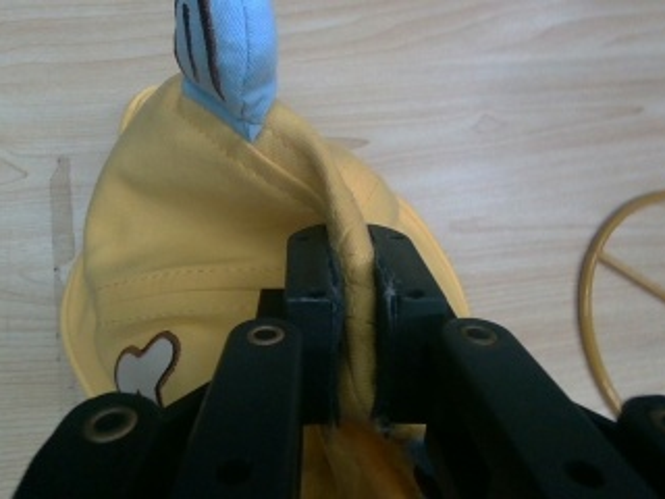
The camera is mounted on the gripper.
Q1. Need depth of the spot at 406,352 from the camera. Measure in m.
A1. About 0.081 metres

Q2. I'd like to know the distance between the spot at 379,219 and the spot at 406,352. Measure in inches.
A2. About 2.3 inches

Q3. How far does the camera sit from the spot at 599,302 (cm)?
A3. About 24.3 centimetres

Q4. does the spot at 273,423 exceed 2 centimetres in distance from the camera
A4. Yes

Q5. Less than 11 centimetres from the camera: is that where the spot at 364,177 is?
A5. No

